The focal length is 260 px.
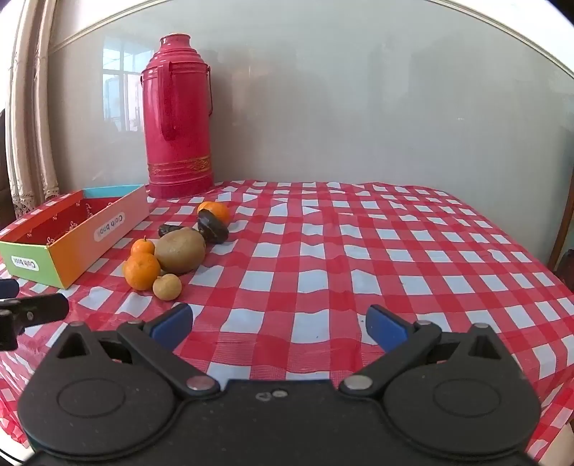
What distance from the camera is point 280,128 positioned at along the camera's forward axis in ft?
1.920

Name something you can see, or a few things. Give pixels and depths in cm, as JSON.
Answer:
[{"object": "kiwi", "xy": [179, 251], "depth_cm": 26.0}, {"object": "yellow fruit", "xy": [166, 286], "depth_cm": 22.7}]

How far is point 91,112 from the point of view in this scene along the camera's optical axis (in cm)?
58.1

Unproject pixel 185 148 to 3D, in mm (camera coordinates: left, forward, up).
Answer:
(189, 488, 189)

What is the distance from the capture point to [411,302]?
0.228 metres

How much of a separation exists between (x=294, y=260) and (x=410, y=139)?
48.2 cm

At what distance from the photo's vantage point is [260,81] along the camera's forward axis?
1.767 ft

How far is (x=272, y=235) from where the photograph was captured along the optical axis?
0.359m

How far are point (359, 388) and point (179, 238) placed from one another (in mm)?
249

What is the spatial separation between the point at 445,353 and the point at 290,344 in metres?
0.131

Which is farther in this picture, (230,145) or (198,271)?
(230,145)

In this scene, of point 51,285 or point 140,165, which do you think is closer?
point 51,285

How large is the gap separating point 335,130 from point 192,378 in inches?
24.20

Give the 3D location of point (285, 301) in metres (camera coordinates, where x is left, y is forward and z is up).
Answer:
(-0.005, 0.239, -0.053)

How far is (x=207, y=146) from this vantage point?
1.747 ft

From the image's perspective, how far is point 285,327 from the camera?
8.17 inches

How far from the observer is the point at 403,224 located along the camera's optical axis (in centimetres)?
39.4
